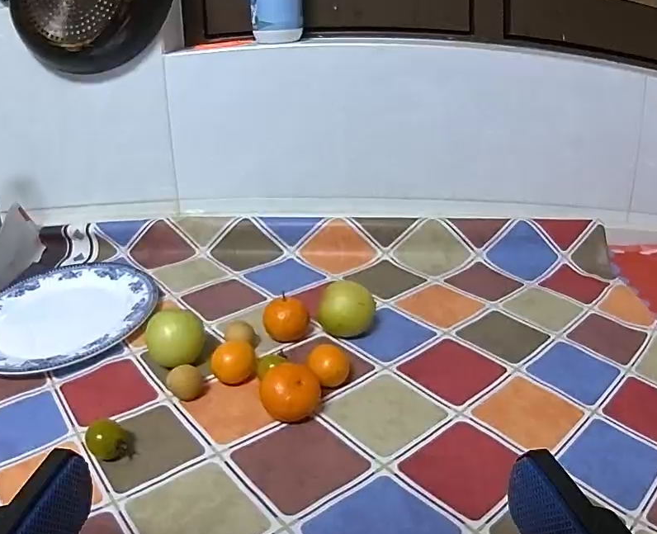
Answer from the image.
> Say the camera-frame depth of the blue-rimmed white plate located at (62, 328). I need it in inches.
18.1 inches
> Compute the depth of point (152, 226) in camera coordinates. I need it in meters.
0.609 meters
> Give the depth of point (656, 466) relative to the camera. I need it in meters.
0.288 meters
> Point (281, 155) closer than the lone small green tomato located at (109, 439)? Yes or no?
No
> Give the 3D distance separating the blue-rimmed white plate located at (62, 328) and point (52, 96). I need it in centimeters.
32.1 centimeters
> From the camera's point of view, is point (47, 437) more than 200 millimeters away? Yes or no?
Yes
